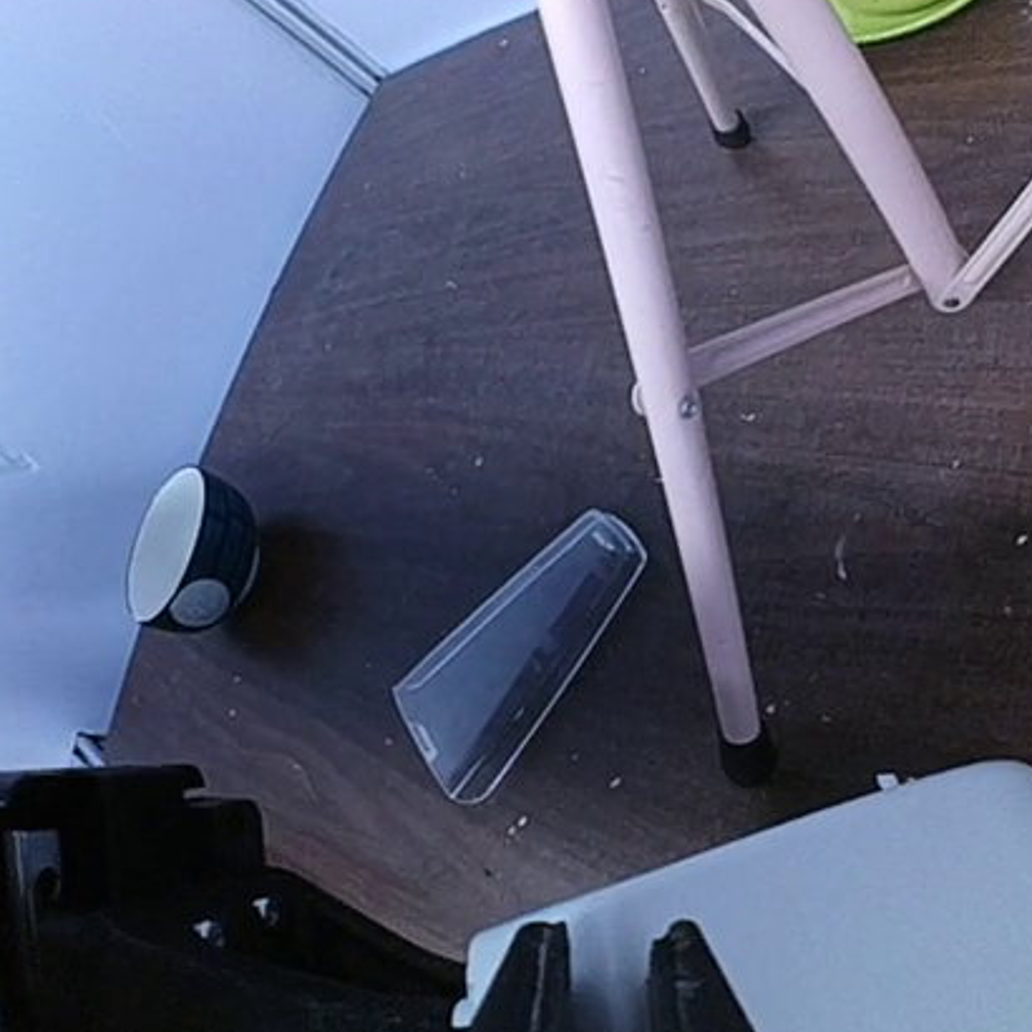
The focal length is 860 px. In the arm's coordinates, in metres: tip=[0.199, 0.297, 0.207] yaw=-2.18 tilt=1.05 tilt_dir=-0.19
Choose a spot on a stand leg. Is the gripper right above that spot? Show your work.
Stand leg: pixel (575, 16)
Spot straight below the gripper: (610, 957)
Gap right in the image ≈ 0.011 m (as if seen from straight overhead; perspective puts the point's pixel left of the landing spot)
Gap up in the image ≈ 0.155 m
Image right, in the arm's axes = (cos(yaw), sin(yaw)) = (cos(-2.18), sin(-2.18)) = (-0.572, -0.820)
Image up, in the arm's axes = (-sin(yaw), cos(yaw)) = (0.820, -0.572)
Move = gap right × image right + gap up × image up = 0.011 × (-0.572, -0.820) + 0.155 × (0.820, -0.572) = (0.121, -0.098) m
Target = tip + move = (0.199, 0.297) + (0.121, -0.098) = (0.320, 0.199) m
Distance to move = √(0.121² + (-0.098)²) = 0.156 m
Lined up (within 0.02 m)? 0.156 ≥ 0.02, so no
